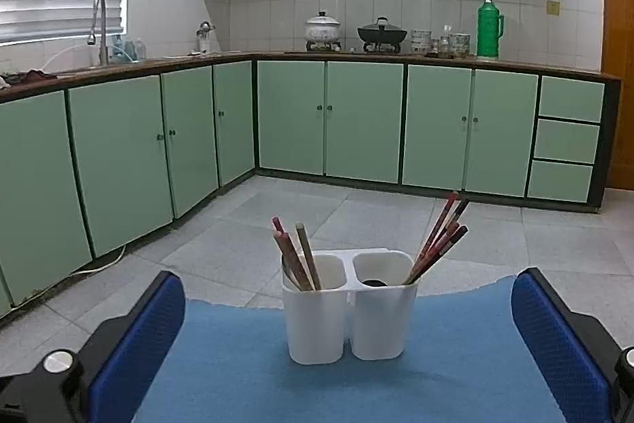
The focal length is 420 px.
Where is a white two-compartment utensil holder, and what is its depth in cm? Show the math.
Position in the image: (372, 315)
Opposite edges: (284, 310), (414, 300)
Size in pixels = √((414 - 284)² + (310 - 300)²) = 130 px
Actual size ≈ 14.0 cm
Distance from the camera = focal length · actual size / size in pixels = 420 · 14.0 / 130 = 45.2 cm
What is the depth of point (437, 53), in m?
2.18
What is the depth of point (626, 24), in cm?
211.8
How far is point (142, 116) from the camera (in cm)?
157.6
